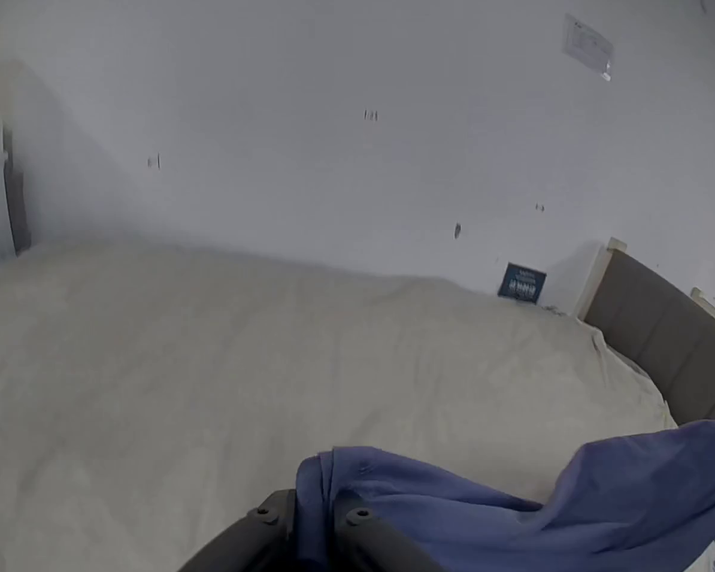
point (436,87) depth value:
90 cm
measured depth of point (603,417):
59 cm
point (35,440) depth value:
28 cm
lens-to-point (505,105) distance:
92 cm
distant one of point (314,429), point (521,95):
Point (521,95)
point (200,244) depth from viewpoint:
104 cm
